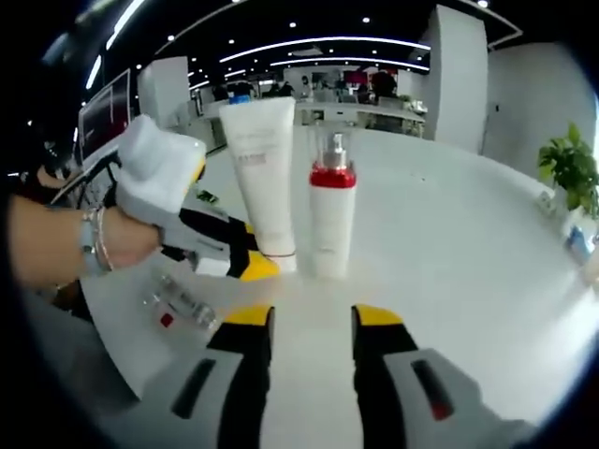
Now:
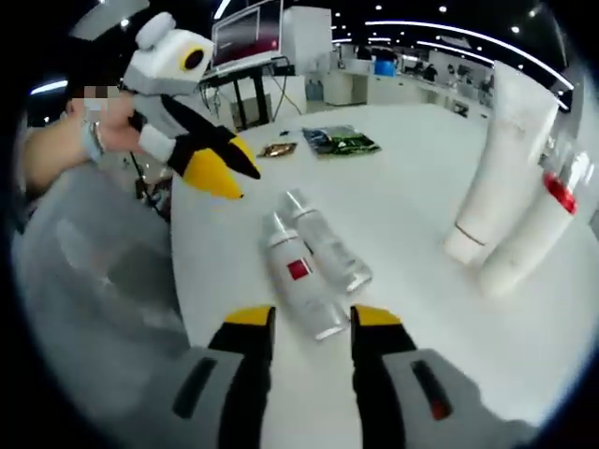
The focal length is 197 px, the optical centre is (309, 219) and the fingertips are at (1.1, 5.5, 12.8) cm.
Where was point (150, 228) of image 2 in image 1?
[81, 332]
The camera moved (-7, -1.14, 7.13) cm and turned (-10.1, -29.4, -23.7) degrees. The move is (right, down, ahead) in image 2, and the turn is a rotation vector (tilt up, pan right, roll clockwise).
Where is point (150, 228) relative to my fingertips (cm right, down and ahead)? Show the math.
In image 1: (81, 332)
Lens distortion: too large to triangulate
Depth by eye: about 19.9 cm
Right of the camera: about -21.3 cm
Down from the camera: about 1.2 cm
Offset = (right, down, depth) - fingertips = (-21.3, 1.2, 19.9) - (1.1, 5.5, 12.8) = (-22.4, -4.3, 7.1) cm
Between the fingers? no
